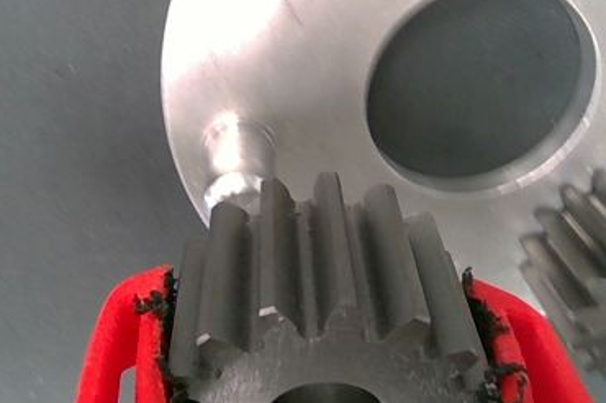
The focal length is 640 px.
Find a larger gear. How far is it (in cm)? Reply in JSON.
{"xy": [328, 349], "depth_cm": 7.4}
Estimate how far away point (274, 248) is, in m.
0.08
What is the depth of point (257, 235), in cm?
8.6
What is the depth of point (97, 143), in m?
0.15
